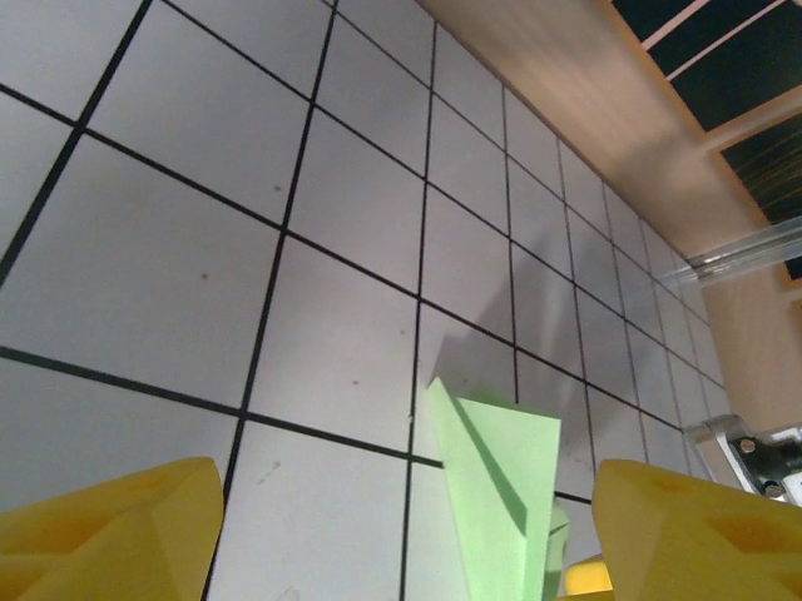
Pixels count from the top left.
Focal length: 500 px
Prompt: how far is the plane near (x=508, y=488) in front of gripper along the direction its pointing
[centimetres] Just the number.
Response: 11.5

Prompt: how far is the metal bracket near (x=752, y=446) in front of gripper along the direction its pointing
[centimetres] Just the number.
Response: 9.3

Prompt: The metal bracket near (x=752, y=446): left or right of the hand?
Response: right

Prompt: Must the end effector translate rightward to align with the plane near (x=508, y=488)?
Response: Yes

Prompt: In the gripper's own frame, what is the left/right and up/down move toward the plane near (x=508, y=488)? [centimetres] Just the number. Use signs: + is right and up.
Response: (5.4, -12.5)

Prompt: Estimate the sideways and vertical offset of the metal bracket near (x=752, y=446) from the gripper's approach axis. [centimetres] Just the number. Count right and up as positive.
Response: (14.9, -7.6)

